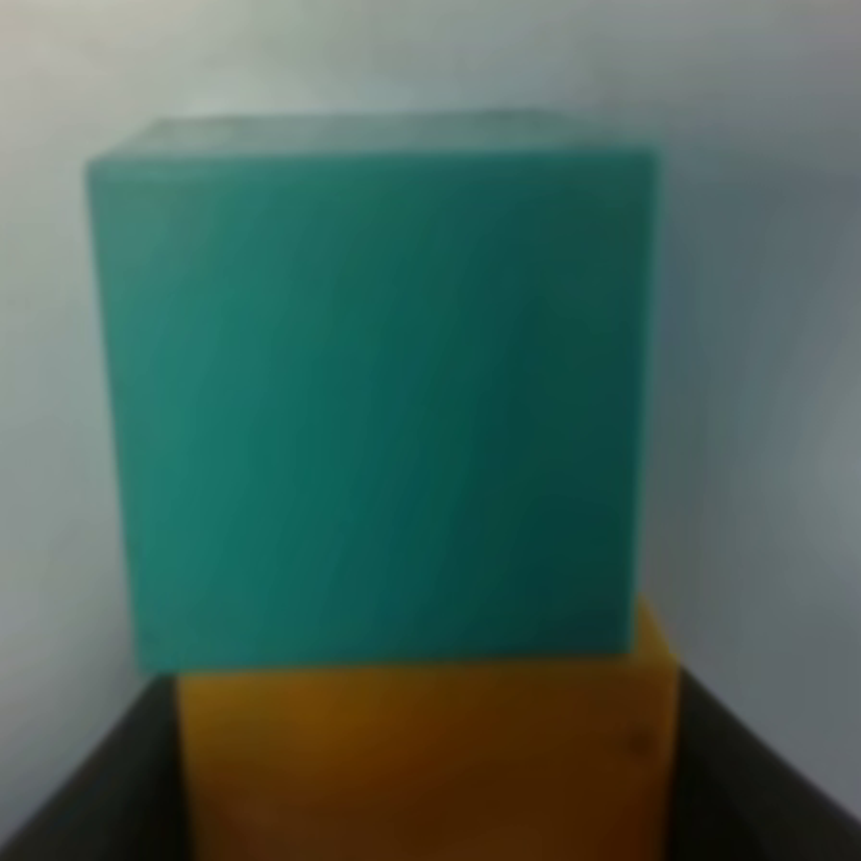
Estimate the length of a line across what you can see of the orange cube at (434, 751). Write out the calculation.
Actual size ≈ 4.3 cm
Edges: (181, 751), (673, 751)
Size in the image = 673 - 181 = 492 px
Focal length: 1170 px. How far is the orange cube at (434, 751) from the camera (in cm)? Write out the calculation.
Distance from the camera = focal length × actual size / size in the image = 1170 × 4.3 / 492 = 10.2 cm
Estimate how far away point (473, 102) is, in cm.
11.8
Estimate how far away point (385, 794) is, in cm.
10.1
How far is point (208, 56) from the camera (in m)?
0.116
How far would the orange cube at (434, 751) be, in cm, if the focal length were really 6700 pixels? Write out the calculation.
Distance from the camera = focal length × actual size / size in the image = 6700 × 4.3 / 492 = 58.6 cm
